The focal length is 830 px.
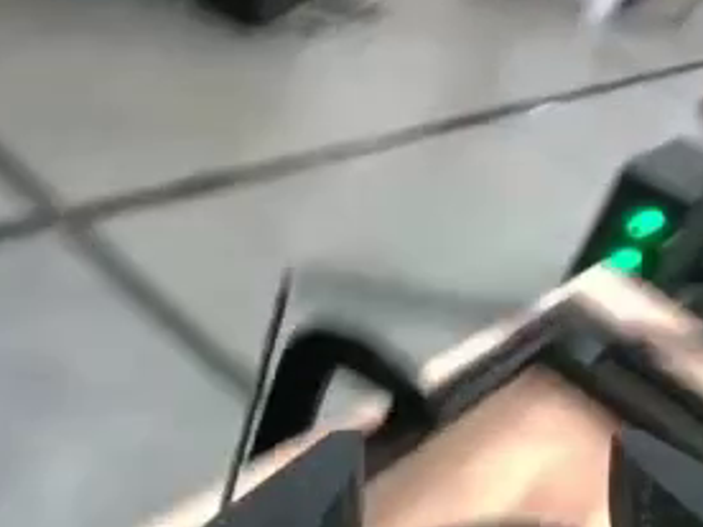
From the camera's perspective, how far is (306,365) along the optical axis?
1.532 ft

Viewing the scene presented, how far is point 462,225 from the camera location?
2.669 meters

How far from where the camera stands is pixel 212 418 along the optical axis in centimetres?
173.5

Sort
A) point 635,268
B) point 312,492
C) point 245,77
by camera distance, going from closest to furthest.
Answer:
point 312,492 → point 635,268 → point 245,77

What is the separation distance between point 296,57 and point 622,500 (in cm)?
342.9

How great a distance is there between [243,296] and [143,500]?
0.681 meters

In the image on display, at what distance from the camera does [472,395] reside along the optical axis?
49.2 centimetres

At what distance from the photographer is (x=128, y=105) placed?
2.730m

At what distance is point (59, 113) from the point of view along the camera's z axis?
8.421 ft

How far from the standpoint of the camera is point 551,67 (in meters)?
4.136

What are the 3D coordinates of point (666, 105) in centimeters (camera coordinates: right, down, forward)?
(163.5, -81.8, 421.4)

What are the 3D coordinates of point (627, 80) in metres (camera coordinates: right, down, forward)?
(1.484, -0.979, 4.375)

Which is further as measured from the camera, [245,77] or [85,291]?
[245,77]

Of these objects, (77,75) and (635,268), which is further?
(77,75)

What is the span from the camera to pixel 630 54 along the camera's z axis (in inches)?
184.39

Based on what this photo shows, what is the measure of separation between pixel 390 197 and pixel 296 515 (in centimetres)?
262.7

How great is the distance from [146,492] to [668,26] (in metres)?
4.701

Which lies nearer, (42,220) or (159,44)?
(42,220)

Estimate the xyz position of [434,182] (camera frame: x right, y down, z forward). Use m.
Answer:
(0.292, -0.278, 2.866)

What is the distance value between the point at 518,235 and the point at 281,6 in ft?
5.198

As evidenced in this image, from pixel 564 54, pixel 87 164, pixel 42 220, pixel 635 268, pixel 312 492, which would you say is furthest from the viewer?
pixel 564 54

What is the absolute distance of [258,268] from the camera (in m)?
2.205

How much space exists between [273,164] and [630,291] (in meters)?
2.086
